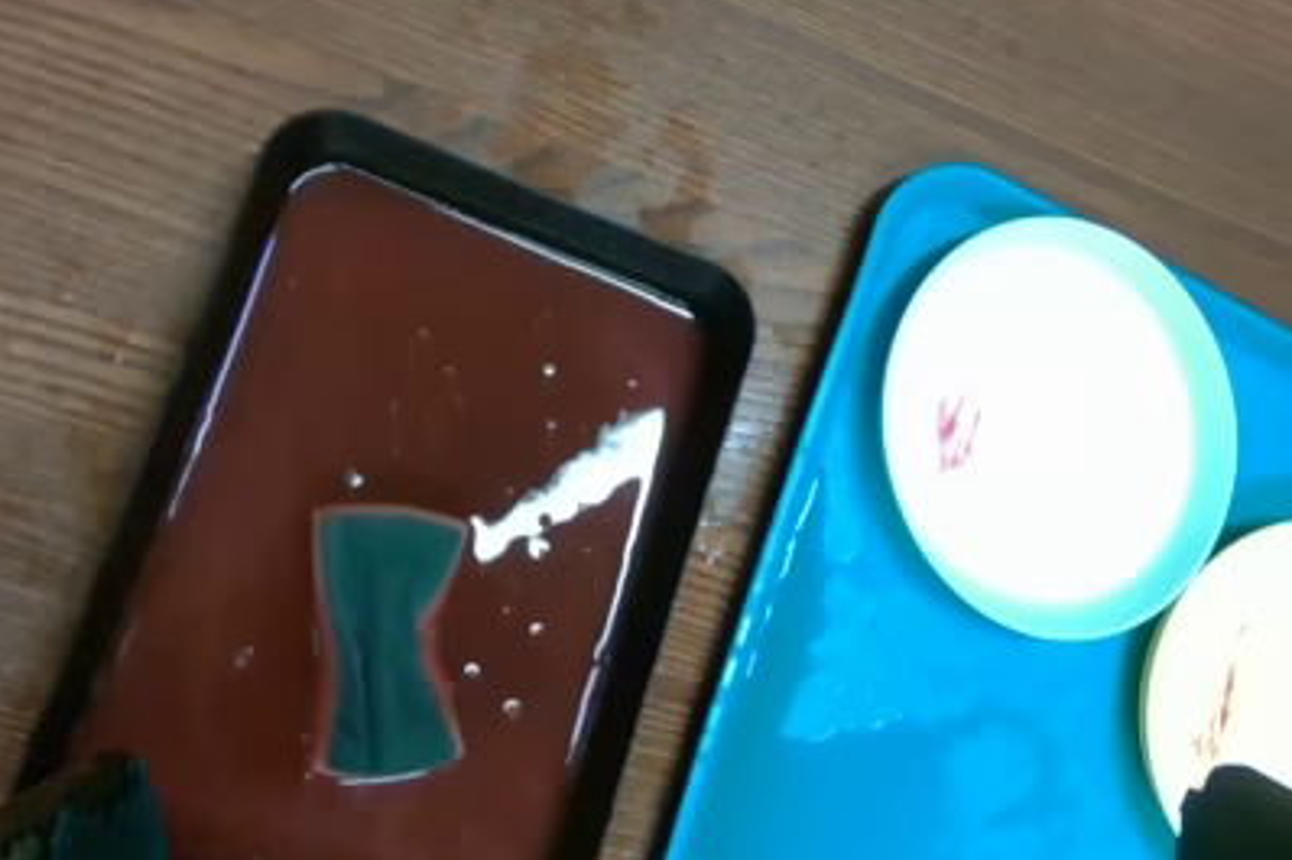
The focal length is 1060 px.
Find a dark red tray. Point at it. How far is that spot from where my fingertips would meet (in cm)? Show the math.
Where the fingertips would meet: pixel (665, 811), depth ≈ 9.5 cm
Dark red tray: pixel (215, 468), depth ≈ 37.1 cm
Forward = object depth - fingertip depth = 37.1 - 9.5 = 27.6 cm
Right of the fingertips ≈ -16.1 cm
Down from the fingertips ≈ -2.3 cm
Total distance = sqrt(forward^2 + right^2 + down^2) = sqrt(27.6^2 + (-16.1)^2 + (-2.3)^2) = 32.0 cm
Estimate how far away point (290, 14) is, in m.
0.396
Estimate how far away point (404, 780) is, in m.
0.384
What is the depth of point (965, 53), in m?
0.493
